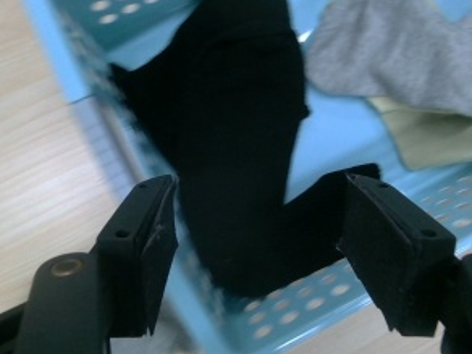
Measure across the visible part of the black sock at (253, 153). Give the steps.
Physical span ~ 17.8 cm
Endpoints: (188, 18), (311, 273)
Span in pixels = sqrt((311 - 188)**2 + (273 - 18)**2) = 283 px
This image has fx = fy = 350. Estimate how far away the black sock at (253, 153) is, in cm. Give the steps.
Depth = focal length * physical span / span in pixels = 350 * 17.8 / 283 = 22.0 cm
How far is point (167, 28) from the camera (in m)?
0.234
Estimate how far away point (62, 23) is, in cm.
16.1
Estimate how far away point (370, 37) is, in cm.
23.0
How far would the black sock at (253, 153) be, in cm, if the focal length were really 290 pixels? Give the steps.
Depth = focal length * physical span / span in pixels = 290 * 17.8 / 283 = 18.2 cm
